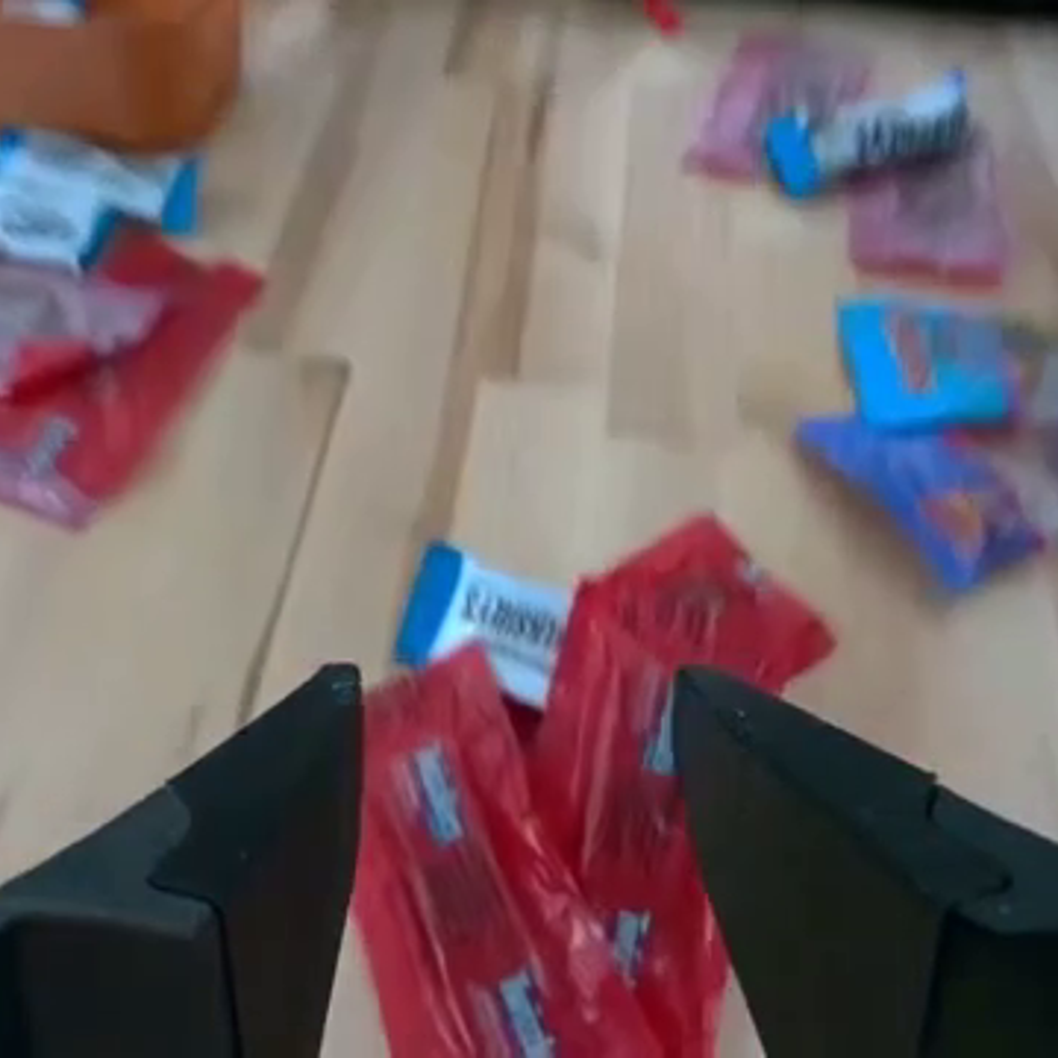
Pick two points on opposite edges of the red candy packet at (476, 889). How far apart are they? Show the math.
Real size ≈ 4.9 cm
Opposite edges: (362, 941), (555, 854)
Apparent size = sqrt((555 - 362)^2 + (941 - 854)^2) = 212 px
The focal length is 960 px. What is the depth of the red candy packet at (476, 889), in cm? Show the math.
Depth = focal length * real size / apparent size = 960 * 4.9 / 212 = 22.2 cm
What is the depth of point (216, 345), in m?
0.333
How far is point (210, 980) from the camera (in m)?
0.057
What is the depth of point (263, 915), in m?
0.067
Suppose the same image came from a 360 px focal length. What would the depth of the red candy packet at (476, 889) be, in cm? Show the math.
Depth = focal length * real size / apparent size = 360 * 4.9 / 212 = 8.3 cm
